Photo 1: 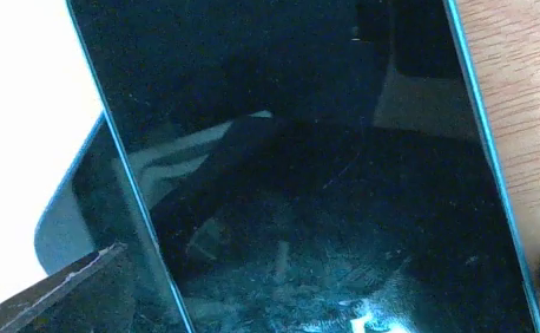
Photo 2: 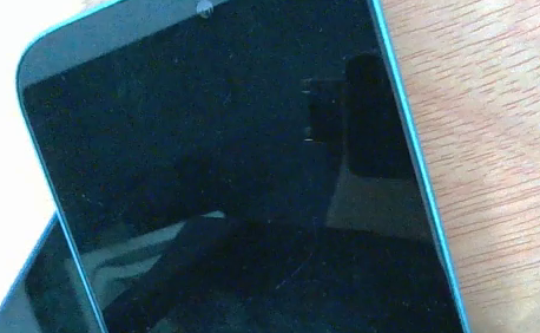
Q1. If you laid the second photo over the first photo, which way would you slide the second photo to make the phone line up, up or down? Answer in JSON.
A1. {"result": "up"}

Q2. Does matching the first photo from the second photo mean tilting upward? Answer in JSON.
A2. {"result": "no"}

